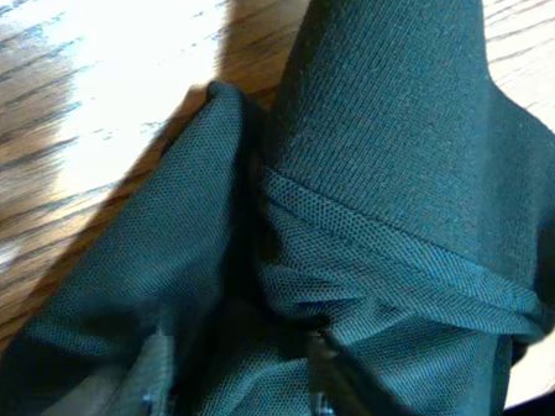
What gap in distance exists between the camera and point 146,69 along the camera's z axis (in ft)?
0.342

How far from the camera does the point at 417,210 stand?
0.324 ft

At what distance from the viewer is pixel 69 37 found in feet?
0.302

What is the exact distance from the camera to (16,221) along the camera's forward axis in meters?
0.099

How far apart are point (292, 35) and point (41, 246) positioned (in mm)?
96

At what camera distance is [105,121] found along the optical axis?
103 mm

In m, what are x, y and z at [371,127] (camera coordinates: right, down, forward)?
(0.021, -0.018, 0.093)

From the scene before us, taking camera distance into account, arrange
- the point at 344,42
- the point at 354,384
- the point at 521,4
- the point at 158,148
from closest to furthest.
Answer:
1. the point at 354,384
2. the point at 344,42
3. the point at 158,148
4. the point at 521,4

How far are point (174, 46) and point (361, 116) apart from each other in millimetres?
54

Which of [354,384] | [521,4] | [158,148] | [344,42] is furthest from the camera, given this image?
[521,4]

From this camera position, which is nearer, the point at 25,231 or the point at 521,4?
the point at 25,231

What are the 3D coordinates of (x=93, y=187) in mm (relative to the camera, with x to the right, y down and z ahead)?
(-51, -6, 107)

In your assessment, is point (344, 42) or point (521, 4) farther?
point (521, 4)

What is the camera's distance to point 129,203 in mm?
103

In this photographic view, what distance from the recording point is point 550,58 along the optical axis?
0.664ft

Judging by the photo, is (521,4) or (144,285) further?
(521,4)

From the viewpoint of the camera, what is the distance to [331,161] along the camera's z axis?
0.092 m

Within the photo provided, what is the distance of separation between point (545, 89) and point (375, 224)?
172 mm

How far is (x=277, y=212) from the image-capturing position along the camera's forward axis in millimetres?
96

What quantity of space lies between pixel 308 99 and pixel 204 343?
0.240 feet

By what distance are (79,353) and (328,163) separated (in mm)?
79

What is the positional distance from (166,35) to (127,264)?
0.062 meters

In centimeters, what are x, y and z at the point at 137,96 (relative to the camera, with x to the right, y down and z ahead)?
(-3.8, -3.0, 10.5)
